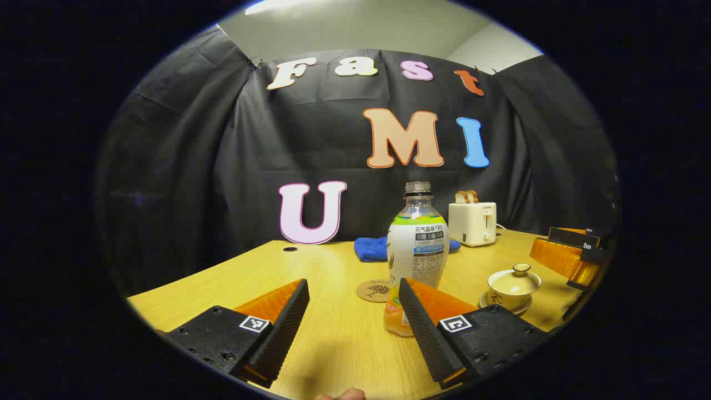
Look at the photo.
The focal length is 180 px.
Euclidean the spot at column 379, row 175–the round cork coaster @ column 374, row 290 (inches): 20.9
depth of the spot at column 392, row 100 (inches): 28.0
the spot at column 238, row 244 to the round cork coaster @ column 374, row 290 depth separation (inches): 15.0
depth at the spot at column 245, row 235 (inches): 26.8
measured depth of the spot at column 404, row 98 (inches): 28.0
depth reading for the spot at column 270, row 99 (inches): 27.4
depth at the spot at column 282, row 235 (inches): 27.7
